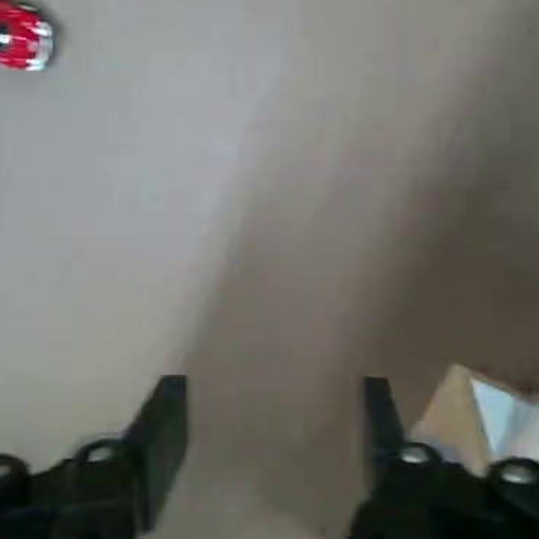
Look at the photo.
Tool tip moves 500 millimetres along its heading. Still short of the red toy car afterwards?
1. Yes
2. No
2
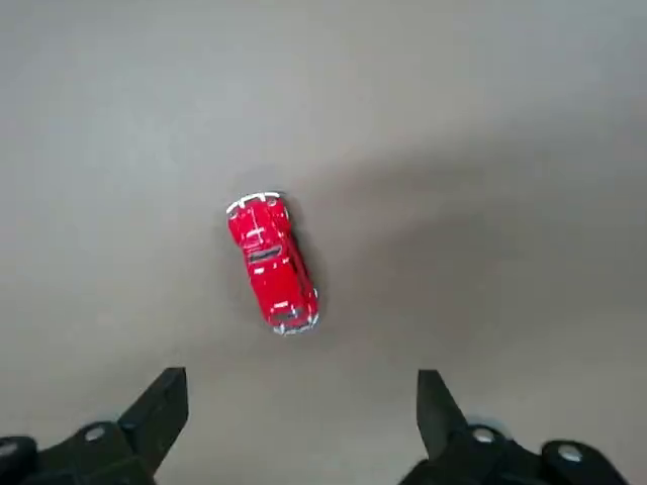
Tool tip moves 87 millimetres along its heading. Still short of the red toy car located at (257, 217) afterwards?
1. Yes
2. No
1
